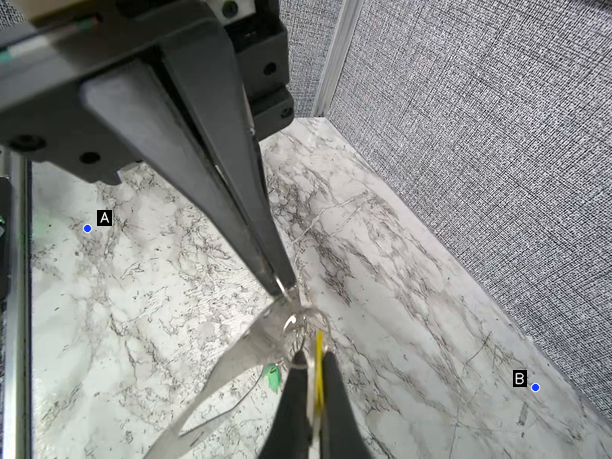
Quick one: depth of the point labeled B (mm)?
439 mm
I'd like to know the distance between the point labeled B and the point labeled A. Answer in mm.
773 mm
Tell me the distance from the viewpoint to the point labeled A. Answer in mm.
402 mm
